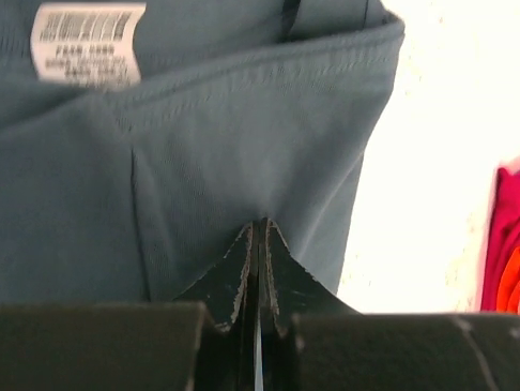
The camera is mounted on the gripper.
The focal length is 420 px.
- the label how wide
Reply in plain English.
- I'd say 1.0 inches.
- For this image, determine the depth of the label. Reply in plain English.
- Maybe 4.3 inches.
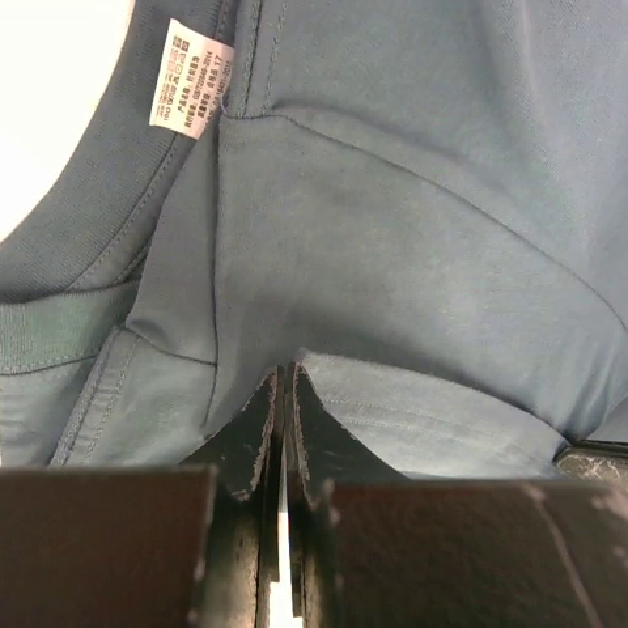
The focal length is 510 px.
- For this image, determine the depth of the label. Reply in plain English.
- Maybe 5.6 inches.
